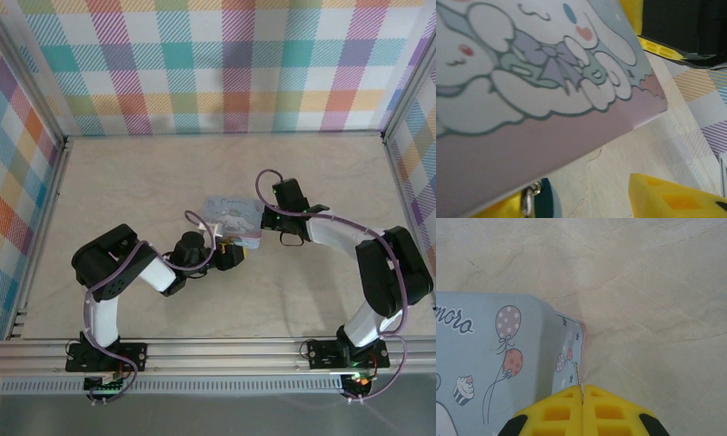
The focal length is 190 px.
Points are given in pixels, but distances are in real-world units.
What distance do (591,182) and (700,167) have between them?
1.076 ft

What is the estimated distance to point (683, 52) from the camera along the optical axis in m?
0.117

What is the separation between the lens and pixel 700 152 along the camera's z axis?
41.2cm

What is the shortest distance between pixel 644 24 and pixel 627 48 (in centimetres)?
4.0

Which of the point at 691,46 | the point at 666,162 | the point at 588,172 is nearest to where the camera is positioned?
the point at 691,46

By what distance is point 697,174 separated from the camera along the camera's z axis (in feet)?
1.112

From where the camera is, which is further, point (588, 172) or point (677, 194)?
point (588, 172)

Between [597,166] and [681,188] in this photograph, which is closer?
[681,188]

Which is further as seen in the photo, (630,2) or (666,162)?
(666,162)

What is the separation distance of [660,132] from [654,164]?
0.073 m

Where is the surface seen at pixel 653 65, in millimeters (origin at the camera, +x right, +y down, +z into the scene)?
(161, -98, 429)

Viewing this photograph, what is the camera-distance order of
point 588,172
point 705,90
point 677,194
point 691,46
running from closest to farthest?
point 677,194, point 691,46, point 588,172, point 705,90

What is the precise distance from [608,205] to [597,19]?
13.2 centimetres

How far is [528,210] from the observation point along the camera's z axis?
7.7 centimetres

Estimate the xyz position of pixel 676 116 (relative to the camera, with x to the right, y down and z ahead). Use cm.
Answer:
(19.8, 1.6, 39.7)

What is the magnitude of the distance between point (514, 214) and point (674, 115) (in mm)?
383

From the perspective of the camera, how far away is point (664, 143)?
0.929 ft

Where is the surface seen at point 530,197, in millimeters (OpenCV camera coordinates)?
(-22, 38, 80)

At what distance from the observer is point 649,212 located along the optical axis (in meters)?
0.067

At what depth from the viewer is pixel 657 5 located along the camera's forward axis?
115 millimetres

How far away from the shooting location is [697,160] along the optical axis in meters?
0.372

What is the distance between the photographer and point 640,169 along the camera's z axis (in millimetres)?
204

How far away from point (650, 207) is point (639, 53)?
0.073 metres
